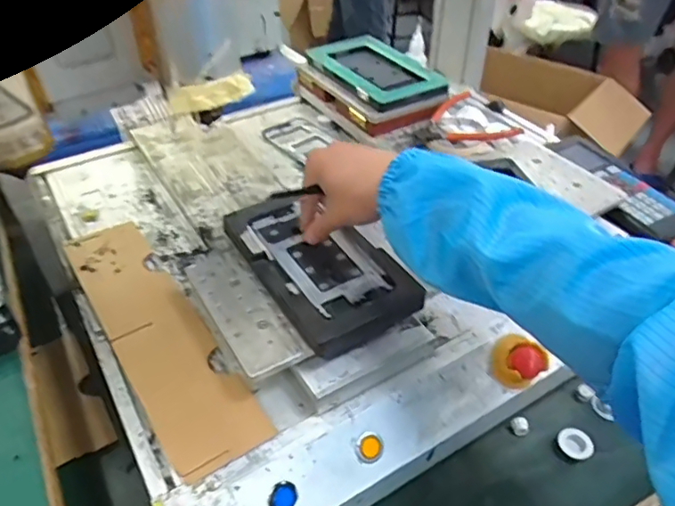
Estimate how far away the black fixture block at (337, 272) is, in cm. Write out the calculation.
Edges: (269, 198), (377, 337)
Physical size ≈ 16.4 cm
Size in the image = √((377 − 269)² + (337 − 198)²) = 176 px
Focal length ≈ 560 px
Distance from the camera = focal length × physical size ÷ size in the image = 560 × 16.4 ÷ 176 = 52.2 cm
